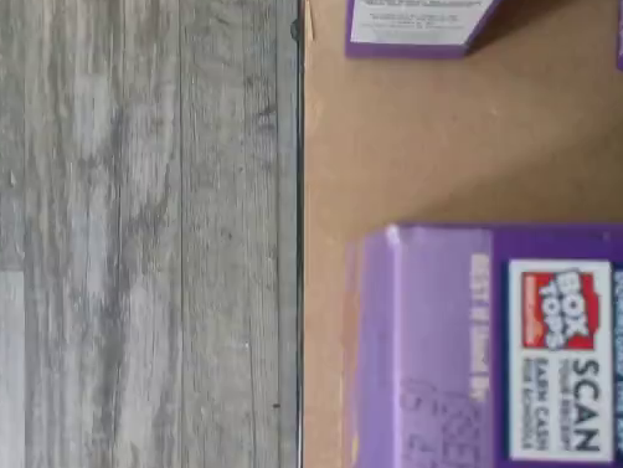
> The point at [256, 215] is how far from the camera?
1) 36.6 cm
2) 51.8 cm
1)
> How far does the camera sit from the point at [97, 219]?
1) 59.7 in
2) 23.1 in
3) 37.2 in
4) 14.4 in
4)
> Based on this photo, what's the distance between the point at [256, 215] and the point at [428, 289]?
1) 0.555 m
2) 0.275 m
2)
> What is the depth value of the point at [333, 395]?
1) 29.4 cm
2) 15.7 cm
1)
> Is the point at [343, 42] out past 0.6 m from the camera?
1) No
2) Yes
1)
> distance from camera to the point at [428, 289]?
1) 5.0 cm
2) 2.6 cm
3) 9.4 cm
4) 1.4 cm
3)
